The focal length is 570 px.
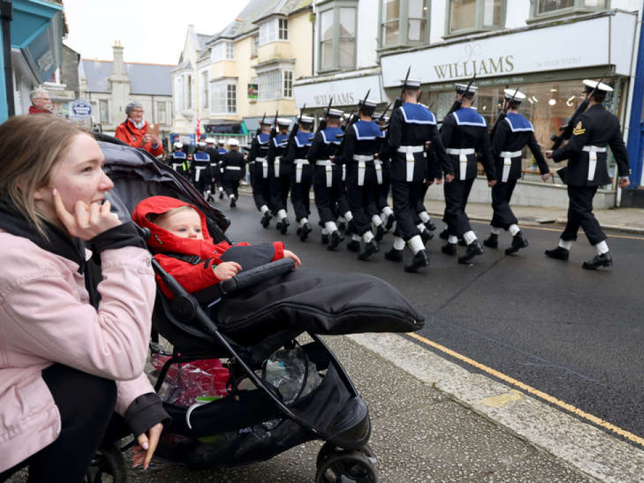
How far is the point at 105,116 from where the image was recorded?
65.3 m

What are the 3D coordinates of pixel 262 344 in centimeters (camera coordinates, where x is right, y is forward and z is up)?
(-23, 224, -41)

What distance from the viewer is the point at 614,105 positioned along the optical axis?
520 inches

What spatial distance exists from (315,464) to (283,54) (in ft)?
95.9

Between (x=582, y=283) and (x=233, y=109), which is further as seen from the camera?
(x=233, y=109)

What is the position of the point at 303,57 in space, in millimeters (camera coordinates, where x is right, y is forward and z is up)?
(-927, 28941, 9339)

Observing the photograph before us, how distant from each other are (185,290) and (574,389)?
2.62 m

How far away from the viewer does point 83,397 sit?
1.71 metres

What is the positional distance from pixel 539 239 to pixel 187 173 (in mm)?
13247

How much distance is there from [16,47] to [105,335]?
1183cm

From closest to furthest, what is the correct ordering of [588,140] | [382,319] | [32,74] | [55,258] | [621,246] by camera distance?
[55,258] → [382,319] → [588,140] → [621,246] → [32,74]

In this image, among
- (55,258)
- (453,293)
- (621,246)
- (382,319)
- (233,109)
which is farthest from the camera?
(233,109)

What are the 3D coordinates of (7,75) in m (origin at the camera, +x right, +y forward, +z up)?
(-4.75, 8.61, 2.51)

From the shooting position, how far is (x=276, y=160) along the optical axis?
11.4 metres

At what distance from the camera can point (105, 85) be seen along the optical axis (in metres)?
65.7

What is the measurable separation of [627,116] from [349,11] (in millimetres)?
12039

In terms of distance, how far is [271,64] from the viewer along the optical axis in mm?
30525

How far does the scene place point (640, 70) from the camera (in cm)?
1293

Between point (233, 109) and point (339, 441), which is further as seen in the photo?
point (233, 109)

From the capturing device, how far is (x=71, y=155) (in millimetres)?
1730

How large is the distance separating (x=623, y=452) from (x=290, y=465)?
5.15ft

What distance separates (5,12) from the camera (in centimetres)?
821

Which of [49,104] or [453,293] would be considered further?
[49,104]
